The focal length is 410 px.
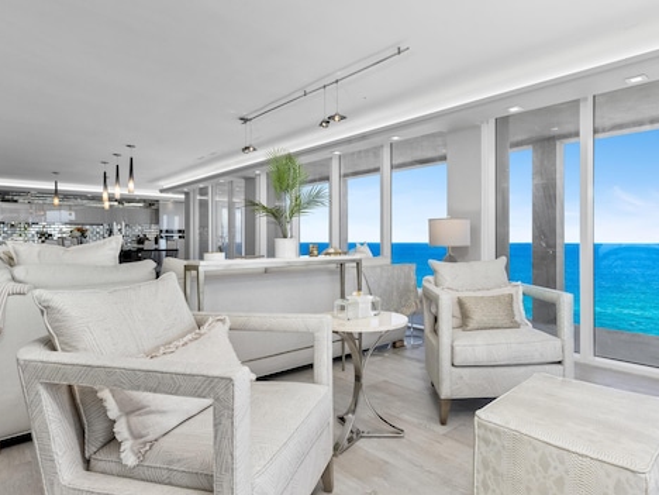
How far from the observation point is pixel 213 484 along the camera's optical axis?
1.14m

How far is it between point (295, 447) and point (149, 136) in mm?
5977

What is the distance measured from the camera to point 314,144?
20.2 feet

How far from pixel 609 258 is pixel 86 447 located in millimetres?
4020

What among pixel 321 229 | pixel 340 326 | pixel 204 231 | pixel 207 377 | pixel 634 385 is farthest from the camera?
pixel 204 231

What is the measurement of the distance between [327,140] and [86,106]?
2.94 metres

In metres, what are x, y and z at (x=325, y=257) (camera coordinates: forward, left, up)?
(3.34, 0.01, -0.08)

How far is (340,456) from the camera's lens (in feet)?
6.78

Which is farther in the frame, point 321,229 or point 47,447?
point 321,229

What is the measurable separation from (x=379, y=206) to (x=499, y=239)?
1.98m

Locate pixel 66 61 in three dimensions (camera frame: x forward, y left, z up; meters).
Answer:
(3.67, 2.21, 1.59)

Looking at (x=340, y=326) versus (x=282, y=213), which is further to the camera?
(x=282, y=213)

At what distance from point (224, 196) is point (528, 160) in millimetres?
7578

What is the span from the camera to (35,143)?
22.0 feet

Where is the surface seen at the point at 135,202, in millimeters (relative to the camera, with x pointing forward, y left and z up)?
(12866, 5782, 1372)

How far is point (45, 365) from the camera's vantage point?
123cm

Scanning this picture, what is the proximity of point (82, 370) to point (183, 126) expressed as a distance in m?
5.09

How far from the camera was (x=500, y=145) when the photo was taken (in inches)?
173

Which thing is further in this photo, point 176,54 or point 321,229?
point 321,229

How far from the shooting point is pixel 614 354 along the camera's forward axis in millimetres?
3416

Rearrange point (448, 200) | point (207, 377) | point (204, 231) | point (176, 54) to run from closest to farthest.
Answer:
point (207, 377)
point (176, 54)
point (448, 200)
point (204, 231)

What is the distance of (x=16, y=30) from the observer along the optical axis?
10.3 ft

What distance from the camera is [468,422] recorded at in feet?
7.79
